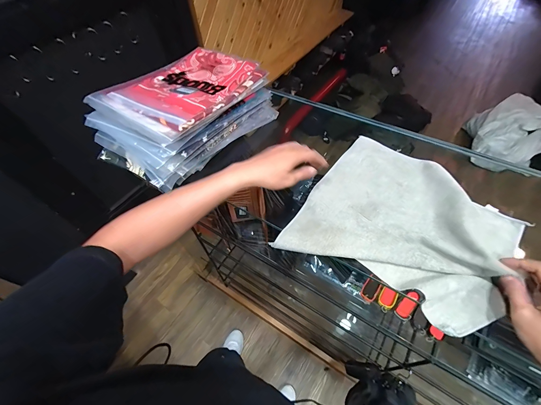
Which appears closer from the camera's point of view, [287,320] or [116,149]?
[116,149]

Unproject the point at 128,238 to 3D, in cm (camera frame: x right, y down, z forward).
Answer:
(-20.9, 5.3, 37.6)

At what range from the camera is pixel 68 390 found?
0.651 feet

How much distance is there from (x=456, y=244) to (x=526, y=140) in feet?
7.006

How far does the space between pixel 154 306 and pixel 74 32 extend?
1.389 metres

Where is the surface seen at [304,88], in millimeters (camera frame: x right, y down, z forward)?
(317, -1070, 2387)

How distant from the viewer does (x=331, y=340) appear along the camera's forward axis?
1306mm

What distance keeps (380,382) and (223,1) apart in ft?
6.315

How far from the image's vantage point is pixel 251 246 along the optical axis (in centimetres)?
91.4

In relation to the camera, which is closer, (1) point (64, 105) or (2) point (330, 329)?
(1) point (64, 105)

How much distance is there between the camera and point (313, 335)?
134.3 centimetres

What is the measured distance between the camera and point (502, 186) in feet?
6.564

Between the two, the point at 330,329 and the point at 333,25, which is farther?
the point at 333,25

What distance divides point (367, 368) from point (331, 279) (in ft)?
1.096

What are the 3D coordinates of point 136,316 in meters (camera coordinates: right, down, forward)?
(-0.787, 0.673, 1.496)

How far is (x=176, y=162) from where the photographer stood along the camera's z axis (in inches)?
20.03

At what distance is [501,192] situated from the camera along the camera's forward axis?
2016 mm

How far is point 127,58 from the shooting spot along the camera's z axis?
3.907 ft

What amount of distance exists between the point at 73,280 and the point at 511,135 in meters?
2.581

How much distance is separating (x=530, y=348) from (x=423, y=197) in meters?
0.267

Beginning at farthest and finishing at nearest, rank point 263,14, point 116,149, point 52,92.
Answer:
point 263,14 → point 52,92 → point 116,149

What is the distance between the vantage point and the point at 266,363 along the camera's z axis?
4.475ft

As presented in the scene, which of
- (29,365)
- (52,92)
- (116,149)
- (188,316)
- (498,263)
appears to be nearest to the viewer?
(29,365)
